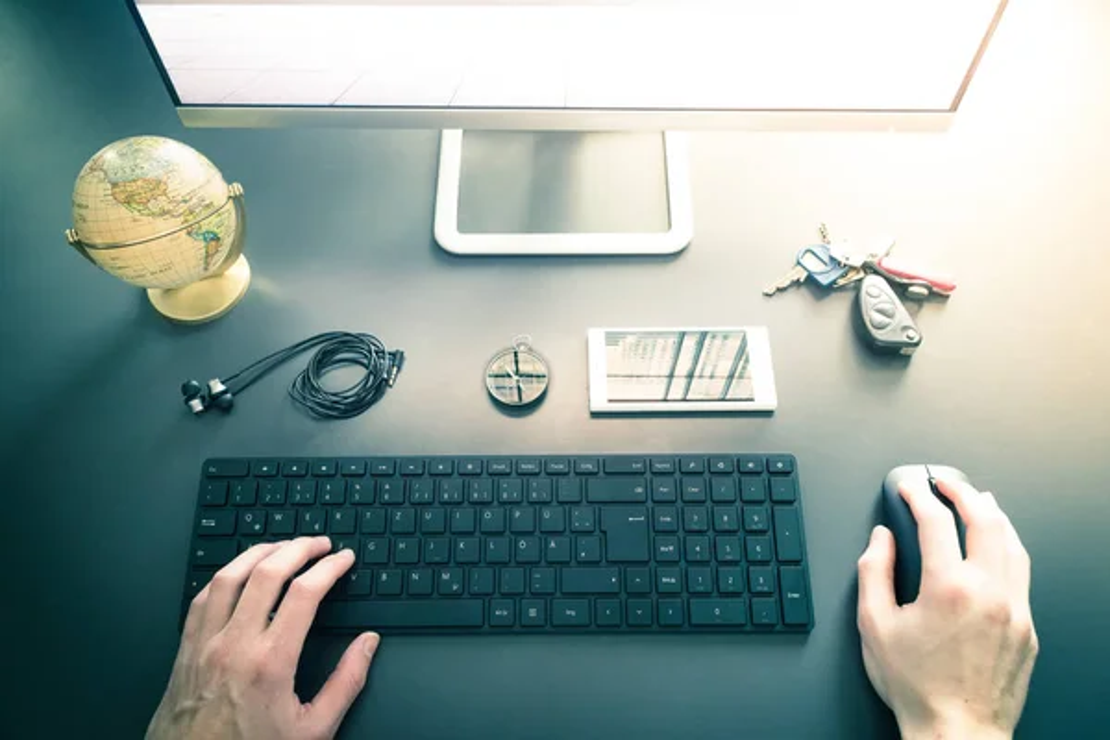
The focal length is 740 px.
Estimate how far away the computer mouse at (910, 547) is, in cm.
63.7
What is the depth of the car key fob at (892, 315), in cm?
73.1
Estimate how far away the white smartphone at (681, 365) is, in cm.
72.7
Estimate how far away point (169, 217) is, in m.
0.648
